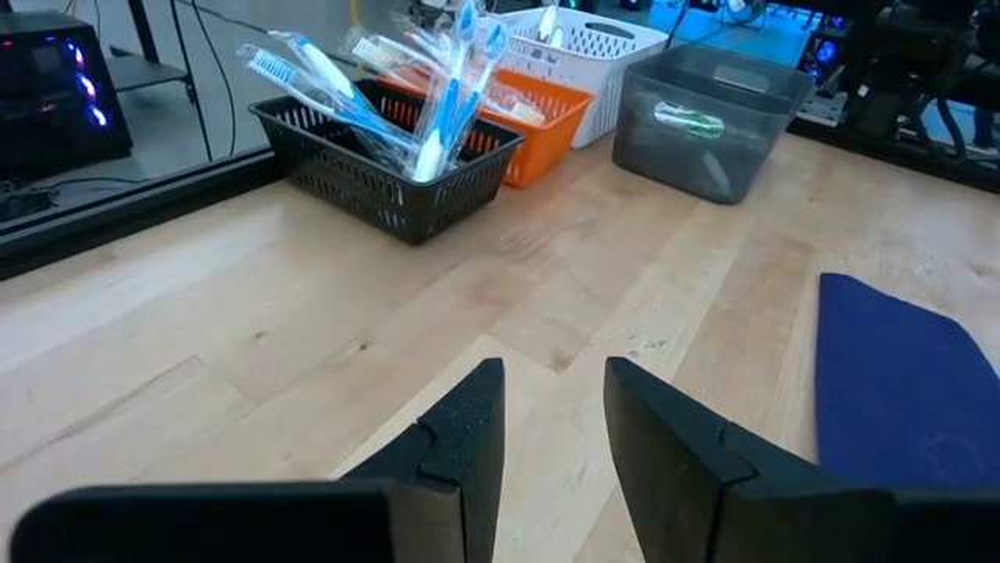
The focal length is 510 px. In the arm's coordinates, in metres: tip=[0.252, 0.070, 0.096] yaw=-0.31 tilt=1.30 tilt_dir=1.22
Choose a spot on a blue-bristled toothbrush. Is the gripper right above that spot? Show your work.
Blue-bristled toothbrush: at (432, 157)
Spot straight below the gripper: below the picture
Offset right in the picture: about -0.050 m
Offset up in the picture: about 0.239 m
Picture right, in the arm's axes = (cos(yaw), sin(yaw)) = (cos(-0.31), sin(-0.31)) = (0.952, -0.305)
Picture up, in the arm's axes = (-sin(yaw), cos(yaw)) = (0.305, 0.952)
Move = offset right * picture right + offset up * picture up = -0.050 * (0.952, -0.305) + 0.239 * (0.305, 0.952) = (0.025, 0.243) m
Target = tip + move = (0.252, 0.070) + (0.025, 0.243) = (0.277, 0.313) m
Distance to move = sqrt(0.025^2 + 0.243^2) = 0.244 m
Lined up (within 0.02 m)? 0.244 >= 0.02, so no
